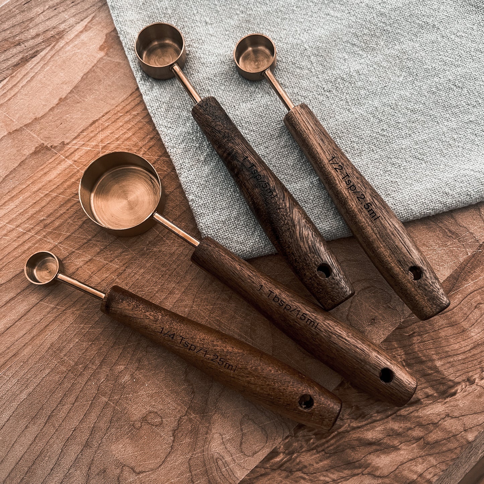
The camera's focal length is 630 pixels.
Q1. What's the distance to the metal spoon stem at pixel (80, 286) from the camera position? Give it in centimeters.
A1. 28.1 centimeters

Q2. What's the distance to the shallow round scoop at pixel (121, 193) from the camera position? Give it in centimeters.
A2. 29.8 centimeters

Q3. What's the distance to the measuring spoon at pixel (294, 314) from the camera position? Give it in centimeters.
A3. 26.2 centimeters

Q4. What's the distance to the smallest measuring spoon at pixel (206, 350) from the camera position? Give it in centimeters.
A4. 26.2 centimeters

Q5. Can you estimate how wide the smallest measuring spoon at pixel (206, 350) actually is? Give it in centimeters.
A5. 1.8 centimeters

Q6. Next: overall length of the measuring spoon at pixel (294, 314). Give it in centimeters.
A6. 16.7 centimeters

